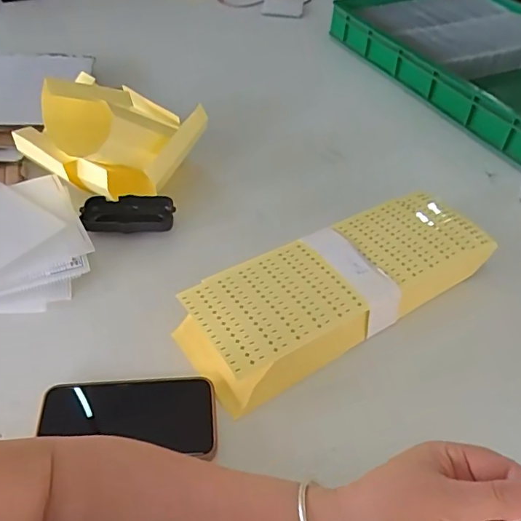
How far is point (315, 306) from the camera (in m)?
0.506
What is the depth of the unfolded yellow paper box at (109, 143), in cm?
65.2
